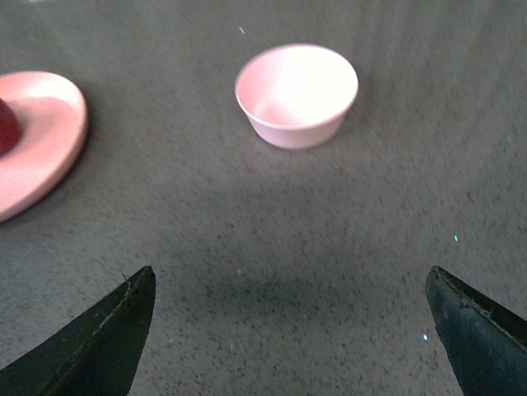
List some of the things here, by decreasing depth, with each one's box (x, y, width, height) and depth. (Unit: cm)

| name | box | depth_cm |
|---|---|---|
| pink plate | [0, 71, 87, 151] | 40.4 |
| pink bowl | [236, 44, 122, 105] | 37.6 |
| dark red ball | [0, 99, 21, 57] | 37.2 |

